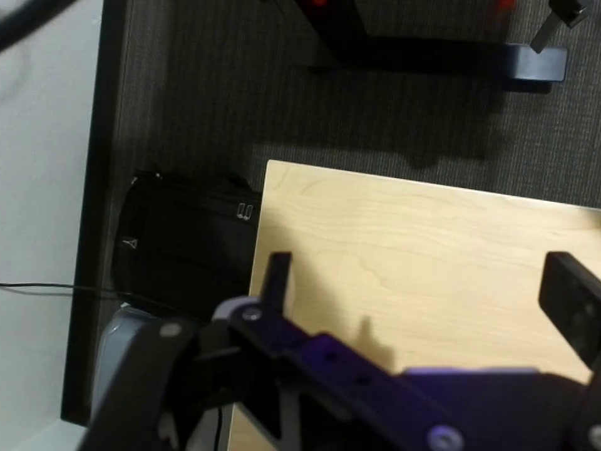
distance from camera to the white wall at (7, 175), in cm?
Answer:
Its depth is about 109.0 cm.
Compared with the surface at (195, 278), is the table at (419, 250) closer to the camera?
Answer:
Yes.
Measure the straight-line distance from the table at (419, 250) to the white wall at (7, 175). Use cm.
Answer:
Straight line: 102.2 cm.
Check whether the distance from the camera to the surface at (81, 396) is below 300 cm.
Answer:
Yes.
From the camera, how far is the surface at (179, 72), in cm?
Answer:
The depth is 131.9 cm.
